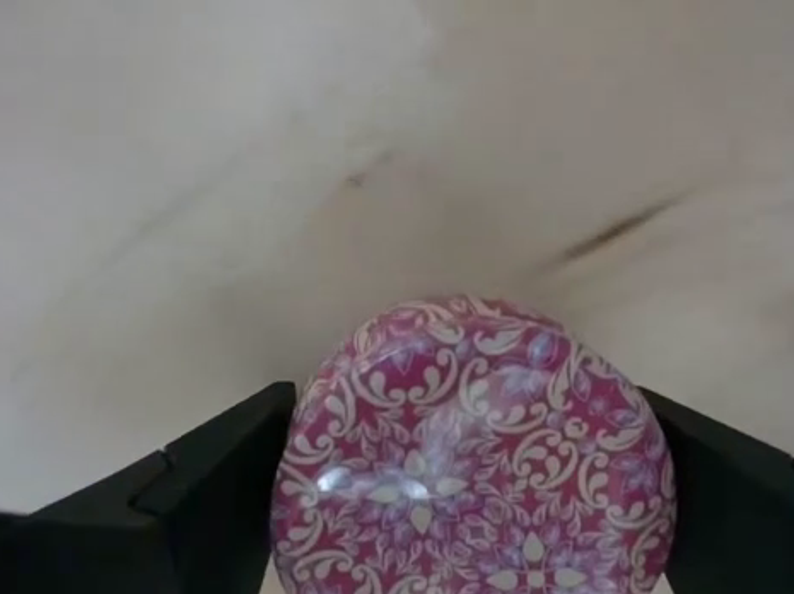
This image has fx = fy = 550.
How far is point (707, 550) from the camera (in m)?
0.078
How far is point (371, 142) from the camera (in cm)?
10.4
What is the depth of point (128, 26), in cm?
9.6
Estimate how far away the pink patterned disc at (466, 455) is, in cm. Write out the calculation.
Actual span ≈ 5.5 cm
Endpoints: (286, 455), (668, 455)
Span in the image = 668 - 286 = 382 px
Depth = focal length · actual span / span in the image = 550 · 5.5 / 382 = 7.9 cm
